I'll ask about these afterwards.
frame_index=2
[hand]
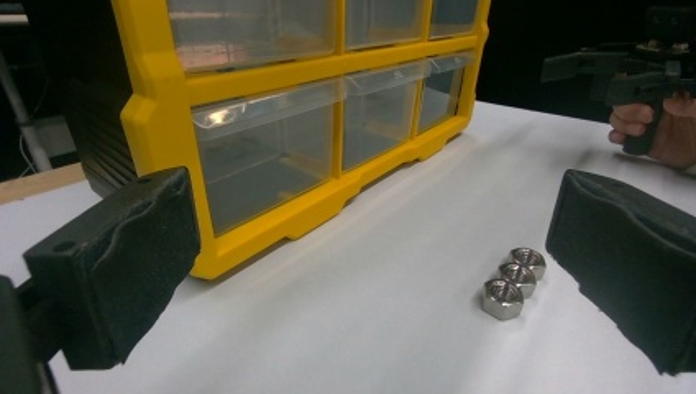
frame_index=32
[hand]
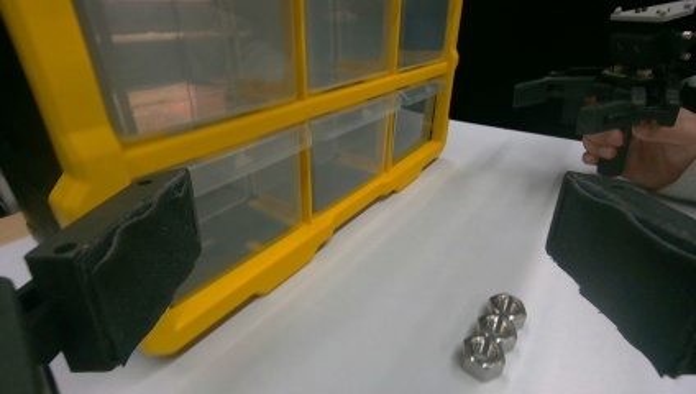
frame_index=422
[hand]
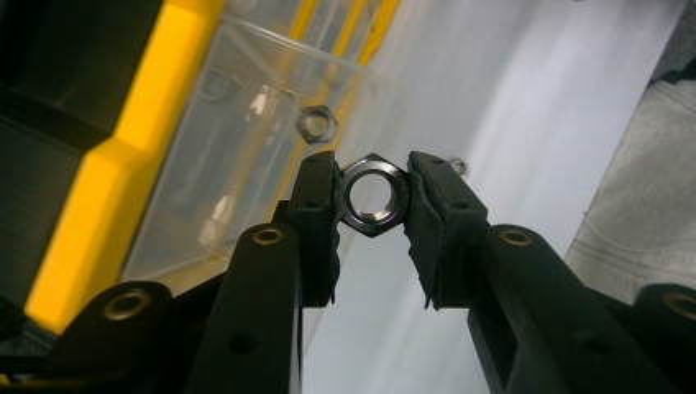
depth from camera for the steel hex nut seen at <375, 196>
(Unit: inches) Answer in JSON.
{"answer_in": 17}
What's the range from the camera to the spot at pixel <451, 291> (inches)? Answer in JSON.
{"answer_in": 3}
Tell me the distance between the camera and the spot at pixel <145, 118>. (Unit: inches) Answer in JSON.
{"answer_in": 5}
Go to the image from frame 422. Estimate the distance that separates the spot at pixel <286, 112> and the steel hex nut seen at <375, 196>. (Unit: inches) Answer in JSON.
{"answer_in": 8}
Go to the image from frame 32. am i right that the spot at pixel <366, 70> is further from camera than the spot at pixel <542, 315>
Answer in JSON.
{"answer": true}
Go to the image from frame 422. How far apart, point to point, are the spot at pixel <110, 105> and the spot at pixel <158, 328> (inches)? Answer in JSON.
{"answer_in": 4}
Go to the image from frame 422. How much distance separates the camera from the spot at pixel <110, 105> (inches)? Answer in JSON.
{"answer_in": 5}
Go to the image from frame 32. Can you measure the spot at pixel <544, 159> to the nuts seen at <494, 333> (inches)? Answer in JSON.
{"answer_in": 14}
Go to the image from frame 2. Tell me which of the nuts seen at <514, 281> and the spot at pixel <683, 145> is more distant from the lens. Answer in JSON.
{"answer": "spot at pixel <683, 145>"}
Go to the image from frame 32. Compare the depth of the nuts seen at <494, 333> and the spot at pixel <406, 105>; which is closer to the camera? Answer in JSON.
{"answer": "nuts seen at <494, 333>"}
